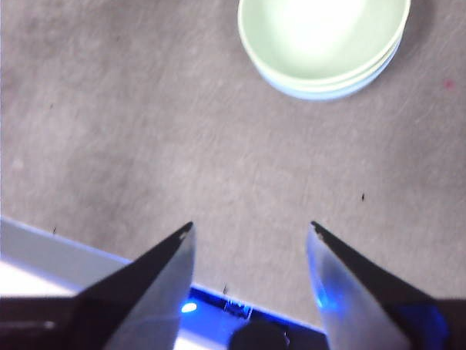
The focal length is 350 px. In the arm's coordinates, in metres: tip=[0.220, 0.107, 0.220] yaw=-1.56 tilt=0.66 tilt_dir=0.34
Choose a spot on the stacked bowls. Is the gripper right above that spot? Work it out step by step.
Stacked bowls: at (323, 34)
Where the gripper would land: (304, 245)
Gap right in the image ≈ 0.026 m
Gap up in the image ≈ 0.215 m
Image right, in the arm's axes = (cos(yaw), sin(yaw)) = (cos(-1.56), sin(-1.56)) = (0.011, -1.000)
Image up, in the arm's axes = (-sin(yaw), cos(yaw)) = (1.000, 0.011)
Move = gap right * image right + gap up * image up = 0.026 * (0.011, -1.000) + 0.215 * (1.000, 0.011) = (0.215, -0.024) m
Goal = tip + move = (0.220, 0.107) + (0.215, -0.024) = (0.435, 0.083) m
Distance to move = sqrt(0.215^2 + (-0.024)^2) = 0.216 m
Lined up (within 0.02 m)? 0.216 >= 0.02, so no
